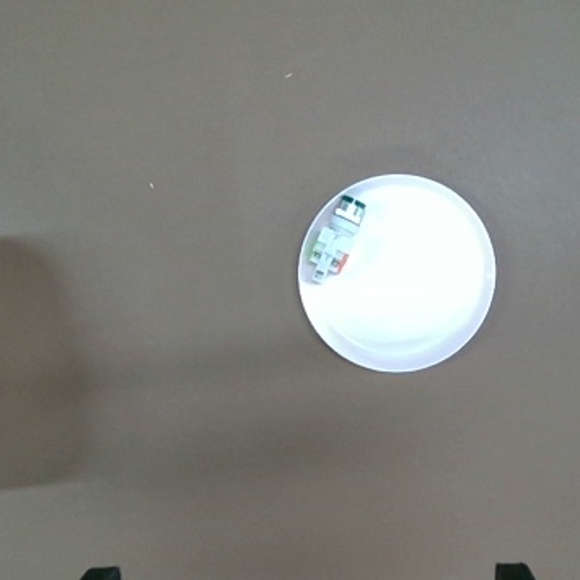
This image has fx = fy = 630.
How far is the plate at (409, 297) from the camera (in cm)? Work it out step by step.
True size ≈ 18.5 cm
Edges: (396, 175), (396, 372)
Size in pixels = 372 − 175 = 197 px
Distance from the camera = focal length × true size ÷ size in pixels = 630 × 18.5 ÷ 197 = 59.2 cm
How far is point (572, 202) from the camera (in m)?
0.59
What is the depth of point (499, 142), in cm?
58.4
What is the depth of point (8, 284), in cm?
63.3
